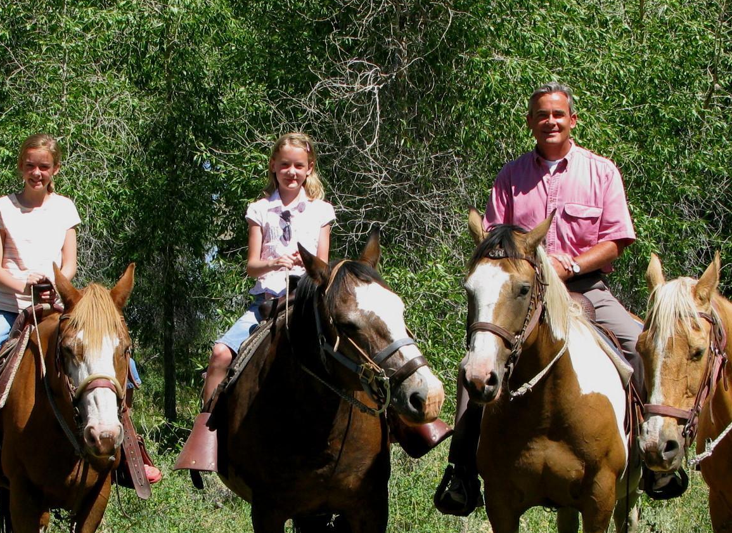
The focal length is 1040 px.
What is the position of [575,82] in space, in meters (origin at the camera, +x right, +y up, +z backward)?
(2.46, 2.17, -12.67)

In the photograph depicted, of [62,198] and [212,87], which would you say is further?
[212,87]

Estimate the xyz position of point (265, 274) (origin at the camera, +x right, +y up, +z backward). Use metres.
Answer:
(-0.57, -0.05, -5.84)

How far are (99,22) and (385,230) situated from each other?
470 centimetres

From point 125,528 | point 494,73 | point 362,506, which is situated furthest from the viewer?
point 494,73

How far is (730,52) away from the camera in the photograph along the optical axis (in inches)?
668

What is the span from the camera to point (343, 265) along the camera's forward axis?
4784 mm

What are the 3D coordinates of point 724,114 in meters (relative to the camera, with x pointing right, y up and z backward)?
(5.48, 2.31, -16.55)

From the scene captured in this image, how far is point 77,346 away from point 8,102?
10.4 meters

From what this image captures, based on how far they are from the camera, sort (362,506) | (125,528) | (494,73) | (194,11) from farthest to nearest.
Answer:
(194,11), (494,73), (125,528), (362,506)

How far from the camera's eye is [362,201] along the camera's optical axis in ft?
41.0

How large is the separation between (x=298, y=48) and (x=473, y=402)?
7992 millimetres

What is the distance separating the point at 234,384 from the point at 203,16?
30.0 ft

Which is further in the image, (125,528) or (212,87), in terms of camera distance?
(212,87)

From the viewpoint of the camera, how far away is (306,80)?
1232 centimetres

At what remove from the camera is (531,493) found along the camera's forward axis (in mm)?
5204

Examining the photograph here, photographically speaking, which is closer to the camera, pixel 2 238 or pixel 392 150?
pixel 2 238

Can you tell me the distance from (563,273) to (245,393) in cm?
182

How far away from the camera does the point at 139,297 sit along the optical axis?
15.4 meters

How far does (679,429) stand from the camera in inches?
183

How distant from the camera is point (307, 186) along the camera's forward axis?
6.05 metres

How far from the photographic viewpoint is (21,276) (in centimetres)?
593

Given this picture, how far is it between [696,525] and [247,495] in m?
4.36
